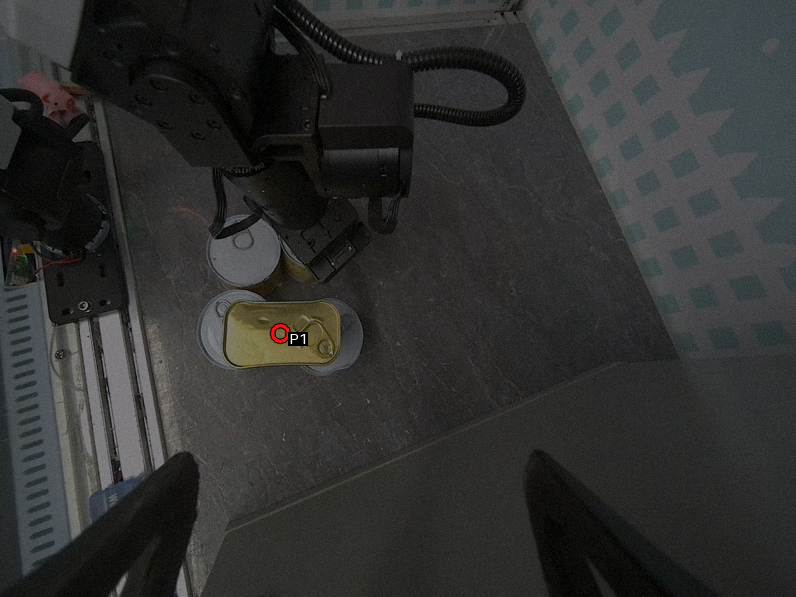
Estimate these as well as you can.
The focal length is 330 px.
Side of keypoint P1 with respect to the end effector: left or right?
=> left
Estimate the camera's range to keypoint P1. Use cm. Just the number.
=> 29.3
